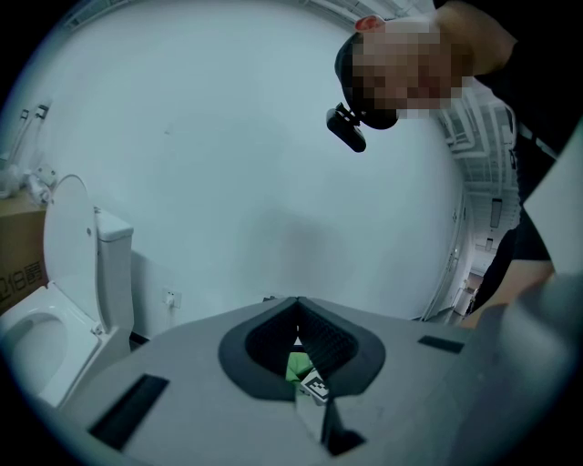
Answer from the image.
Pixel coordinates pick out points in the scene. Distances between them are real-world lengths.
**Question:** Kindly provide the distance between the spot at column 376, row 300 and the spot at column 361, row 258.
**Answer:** About 0.398 meters apart.

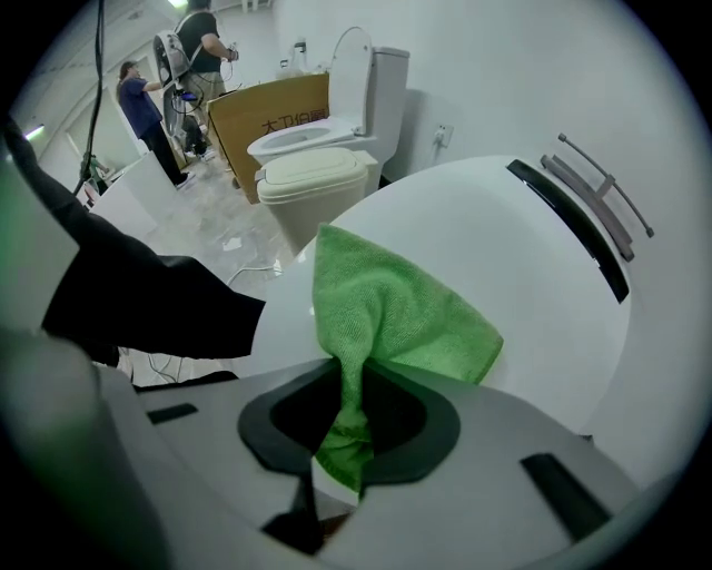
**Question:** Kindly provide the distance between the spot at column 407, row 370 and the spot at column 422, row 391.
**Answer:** About 0.022 meters apart.

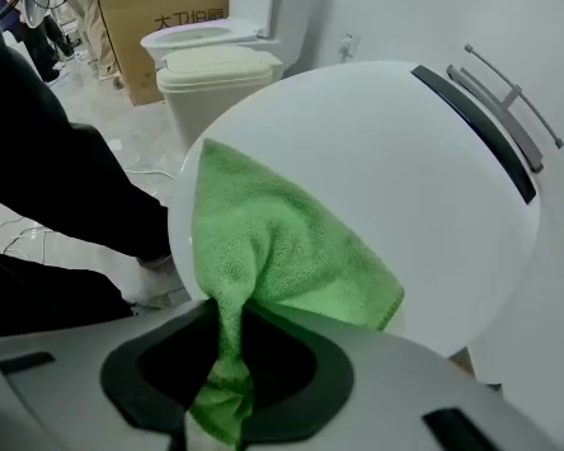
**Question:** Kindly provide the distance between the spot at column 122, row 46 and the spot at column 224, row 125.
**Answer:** About 0.985 meters apart.

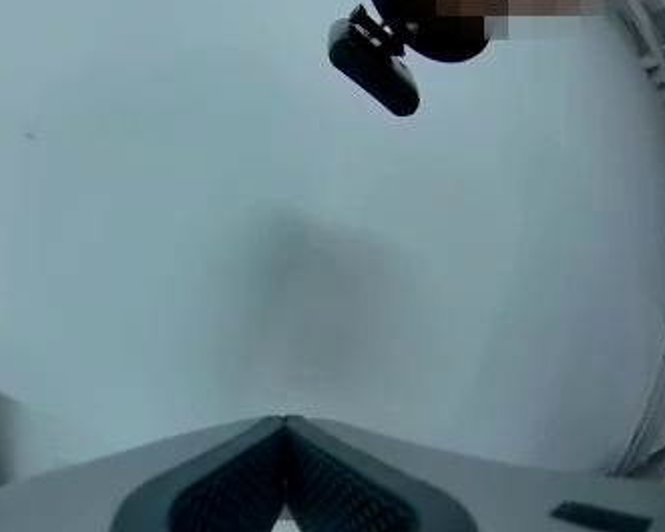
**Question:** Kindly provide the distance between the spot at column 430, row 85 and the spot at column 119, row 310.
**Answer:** About 0.715 meters apart.

